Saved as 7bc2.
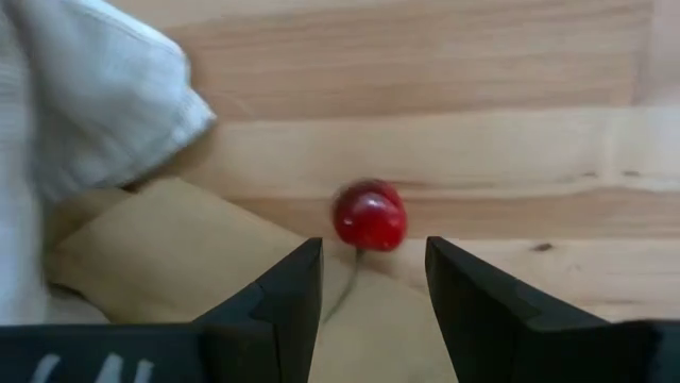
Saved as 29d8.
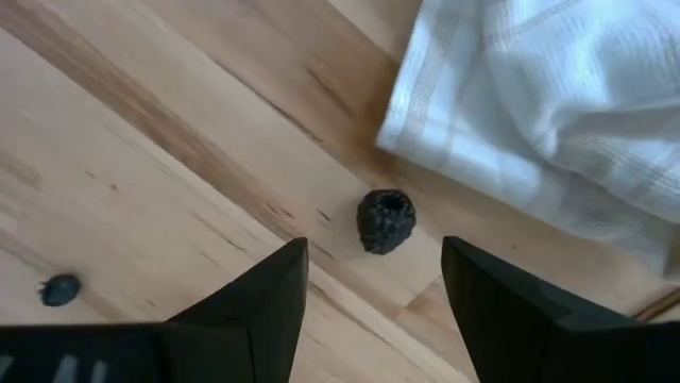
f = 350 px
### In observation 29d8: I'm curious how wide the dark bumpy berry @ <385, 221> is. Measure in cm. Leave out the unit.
2.3

